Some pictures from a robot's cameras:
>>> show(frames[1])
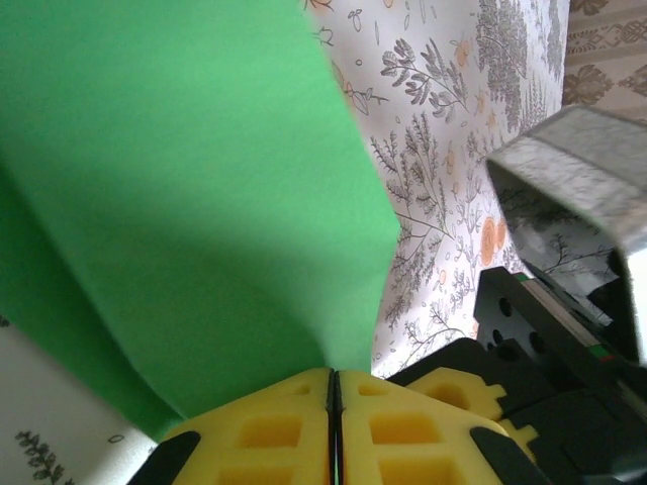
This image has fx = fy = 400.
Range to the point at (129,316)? approx. 0.079 m
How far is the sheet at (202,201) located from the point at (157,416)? approx. 0.050 m
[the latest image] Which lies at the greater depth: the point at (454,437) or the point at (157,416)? the point at (157,416)
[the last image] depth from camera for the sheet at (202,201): approx. 0.084 m
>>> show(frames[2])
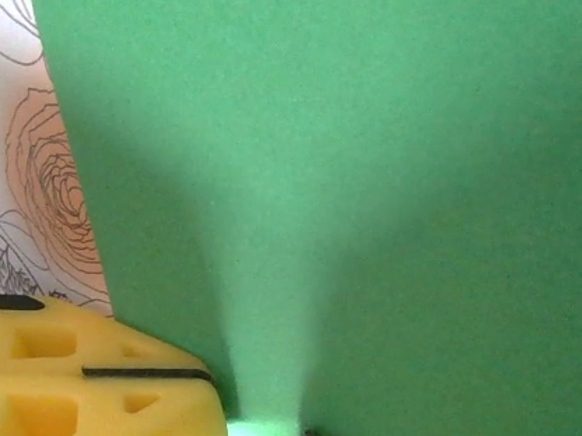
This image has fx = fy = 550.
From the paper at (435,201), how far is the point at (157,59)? approx. 0.045 m
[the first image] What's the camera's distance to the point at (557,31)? approx. 0.490 m
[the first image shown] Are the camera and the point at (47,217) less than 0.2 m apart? yep
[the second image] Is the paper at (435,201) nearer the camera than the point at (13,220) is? yep
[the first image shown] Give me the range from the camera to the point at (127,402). approx. 0.084 m
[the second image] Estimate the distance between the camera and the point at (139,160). approx. 0.089 m
